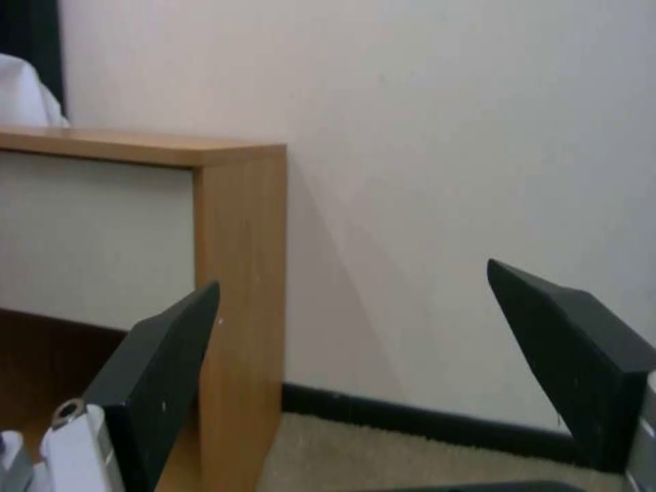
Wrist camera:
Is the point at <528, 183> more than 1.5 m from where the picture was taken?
Nope.

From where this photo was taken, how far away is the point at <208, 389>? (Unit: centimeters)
In this image, the depth of the point at <208, 389> is roughly 39.4 cm.

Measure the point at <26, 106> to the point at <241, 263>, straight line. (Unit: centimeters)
distance from the point at <26, 106> to the point at <241, 263> is roughly 50.1 cm

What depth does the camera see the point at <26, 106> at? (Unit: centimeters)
The z-distance from the camera to the point at <26, 106> is 60.2 cm.

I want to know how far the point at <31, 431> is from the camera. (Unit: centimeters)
Seen from the camera, the point at <31, 431> lies at a depth of 55.9 cm.

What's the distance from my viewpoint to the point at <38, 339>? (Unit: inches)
The distance between the lens and the point at <38, 339> is 22.3 in.

